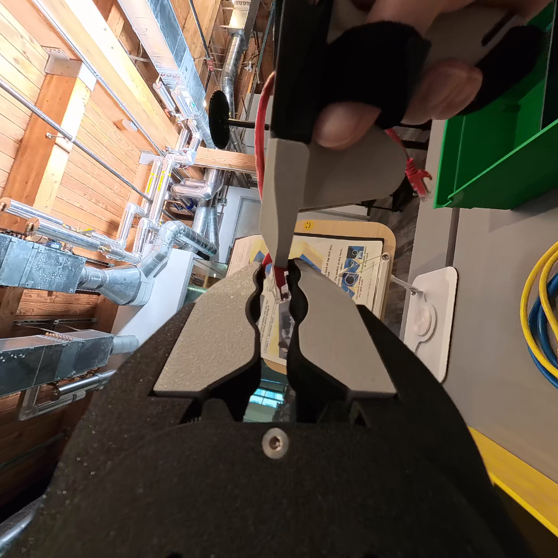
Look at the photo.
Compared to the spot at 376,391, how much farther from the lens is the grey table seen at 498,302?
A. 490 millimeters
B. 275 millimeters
B
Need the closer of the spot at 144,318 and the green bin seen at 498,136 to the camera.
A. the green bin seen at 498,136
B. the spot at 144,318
A
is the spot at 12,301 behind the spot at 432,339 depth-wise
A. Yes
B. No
A
